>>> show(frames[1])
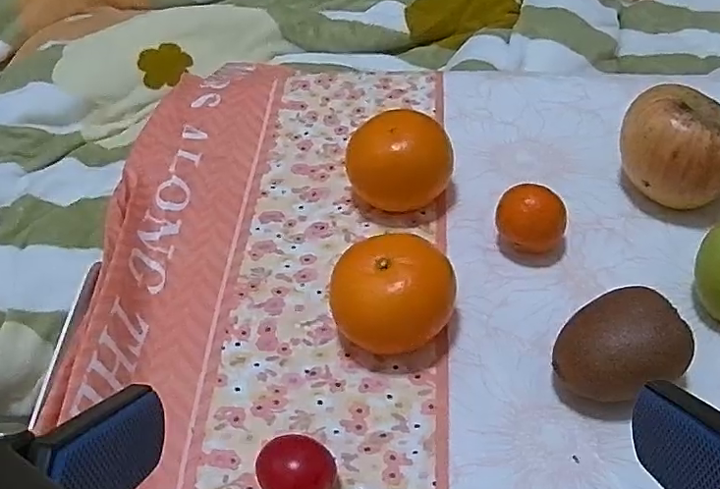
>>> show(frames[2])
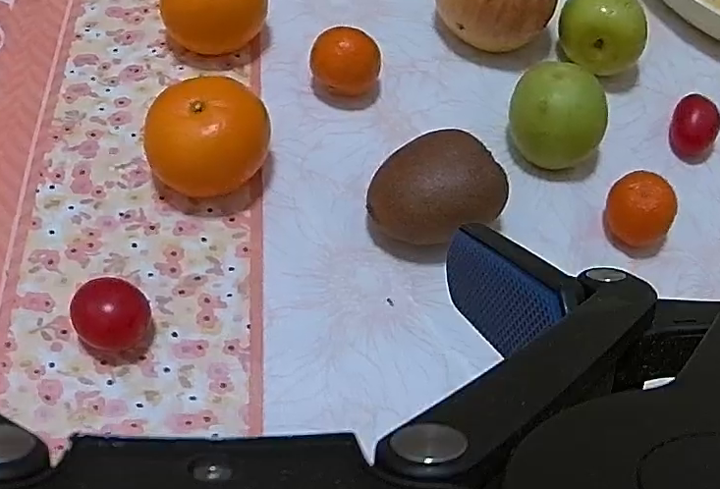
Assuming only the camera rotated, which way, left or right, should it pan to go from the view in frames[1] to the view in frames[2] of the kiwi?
right
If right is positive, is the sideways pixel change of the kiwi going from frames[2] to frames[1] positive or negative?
positive
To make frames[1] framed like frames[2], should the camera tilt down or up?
down
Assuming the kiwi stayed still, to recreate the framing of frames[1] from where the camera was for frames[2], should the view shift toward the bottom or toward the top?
toward the top
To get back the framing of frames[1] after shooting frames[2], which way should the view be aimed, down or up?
up
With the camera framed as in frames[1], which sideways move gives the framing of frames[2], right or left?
right
